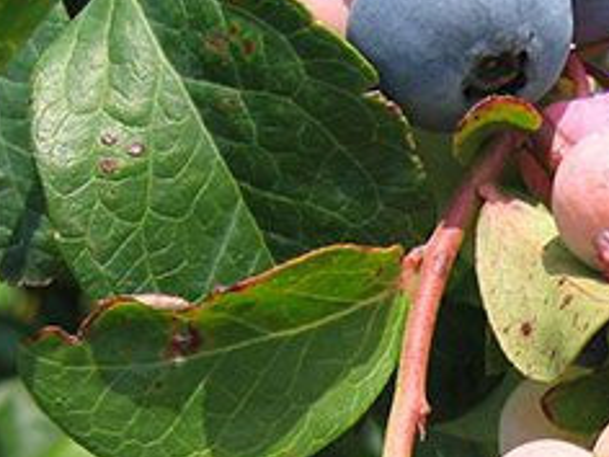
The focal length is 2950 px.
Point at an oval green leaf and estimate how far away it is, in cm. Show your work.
Location: (228, 370)
Edges: (52, 416), (403, 318)
Size in pixels = √((403 - 52)² + (416 - 318)²) = 364 px
Real size ≈ 2.5 cm
Depth = focal length × real size / size in pixels = 2950 × 2.5 / 364 = 20.3 cm
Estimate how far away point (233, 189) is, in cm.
21.4
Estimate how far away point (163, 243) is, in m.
0.211
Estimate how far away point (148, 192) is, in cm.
21.1
